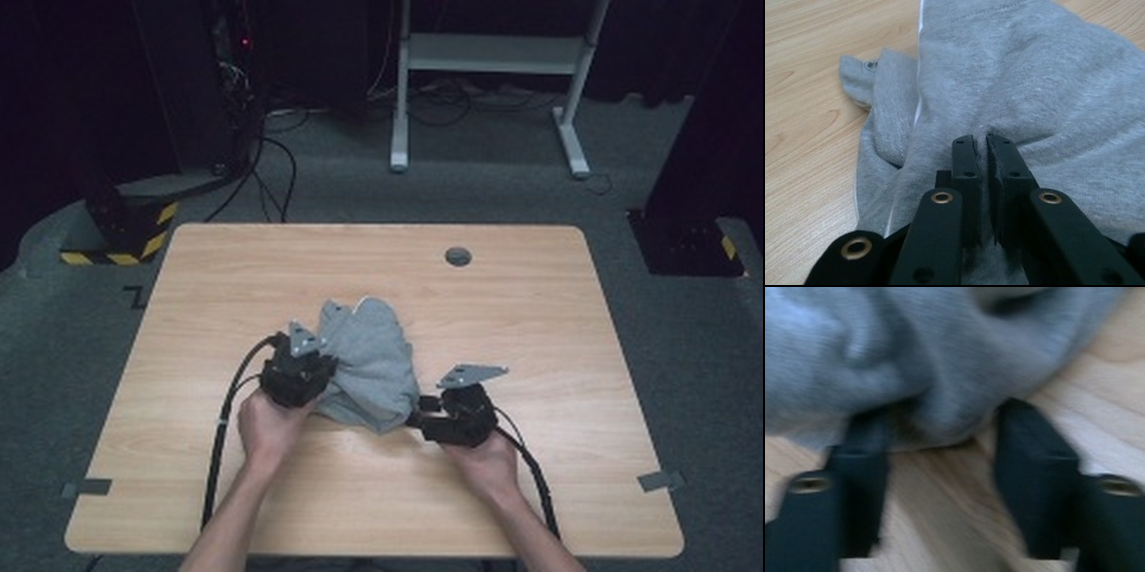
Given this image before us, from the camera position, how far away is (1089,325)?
12.6 centimetres

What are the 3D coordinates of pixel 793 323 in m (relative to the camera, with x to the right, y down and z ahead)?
(-0.036, -0.023, 0.077)

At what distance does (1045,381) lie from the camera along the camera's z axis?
4.74 inches

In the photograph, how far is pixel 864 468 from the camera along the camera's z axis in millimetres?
74

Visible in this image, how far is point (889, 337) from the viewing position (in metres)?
0.081

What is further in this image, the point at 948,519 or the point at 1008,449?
the point at 948,519

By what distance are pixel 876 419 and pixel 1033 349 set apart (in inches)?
1.74

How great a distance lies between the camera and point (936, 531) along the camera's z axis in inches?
4.32

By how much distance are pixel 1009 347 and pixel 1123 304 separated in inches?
2.80

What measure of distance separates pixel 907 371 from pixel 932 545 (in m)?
0.052

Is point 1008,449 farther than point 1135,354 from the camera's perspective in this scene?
No

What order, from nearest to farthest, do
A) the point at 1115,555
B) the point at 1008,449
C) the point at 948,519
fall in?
the point at 1115,555
the point at 1008,449
the point at 948,519

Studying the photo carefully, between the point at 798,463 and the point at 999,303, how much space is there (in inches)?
3.38

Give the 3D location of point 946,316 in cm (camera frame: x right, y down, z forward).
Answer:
(-0.2, -2.4, 7.9)

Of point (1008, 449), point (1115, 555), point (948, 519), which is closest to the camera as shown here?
point (1115, 555)

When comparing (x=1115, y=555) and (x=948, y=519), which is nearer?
(x=1115, y=555)

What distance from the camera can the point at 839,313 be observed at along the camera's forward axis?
0.258ft

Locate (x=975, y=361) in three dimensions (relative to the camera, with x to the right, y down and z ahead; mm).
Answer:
(4, -16, 85)

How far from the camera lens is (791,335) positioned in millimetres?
77

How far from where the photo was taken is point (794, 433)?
97mm

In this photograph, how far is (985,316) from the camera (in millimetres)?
87

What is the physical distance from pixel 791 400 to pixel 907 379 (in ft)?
0.089
